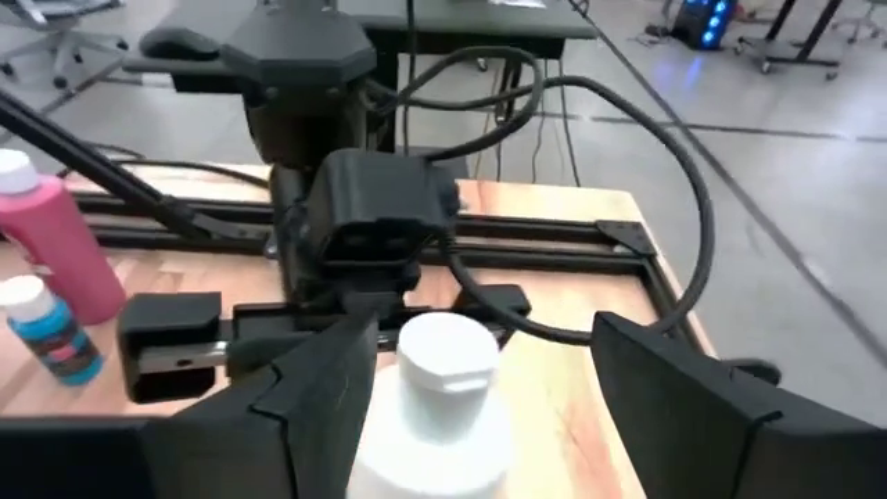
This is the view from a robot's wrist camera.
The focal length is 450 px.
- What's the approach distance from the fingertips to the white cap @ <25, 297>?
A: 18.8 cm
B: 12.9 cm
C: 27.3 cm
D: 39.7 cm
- A
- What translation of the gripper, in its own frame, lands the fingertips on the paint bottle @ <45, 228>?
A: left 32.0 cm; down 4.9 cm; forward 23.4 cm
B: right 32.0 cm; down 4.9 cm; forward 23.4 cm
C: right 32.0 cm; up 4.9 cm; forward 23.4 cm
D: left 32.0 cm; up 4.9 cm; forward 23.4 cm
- A
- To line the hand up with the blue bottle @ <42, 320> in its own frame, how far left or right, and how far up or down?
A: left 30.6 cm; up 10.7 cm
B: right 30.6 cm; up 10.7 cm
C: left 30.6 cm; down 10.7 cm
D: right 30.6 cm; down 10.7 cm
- C
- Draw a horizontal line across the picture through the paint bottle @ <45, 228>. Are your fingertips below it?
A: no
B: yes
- B
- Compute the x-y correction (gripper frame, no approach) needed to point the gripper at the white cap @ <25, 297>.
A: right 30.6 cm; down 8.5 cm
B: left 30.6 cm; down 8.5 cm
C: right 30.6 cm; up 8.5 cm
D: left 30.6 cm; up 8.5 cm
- B
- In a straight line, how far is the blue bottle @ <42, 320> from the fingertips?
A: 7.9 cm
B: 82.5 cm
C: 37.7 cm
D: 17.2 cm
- C
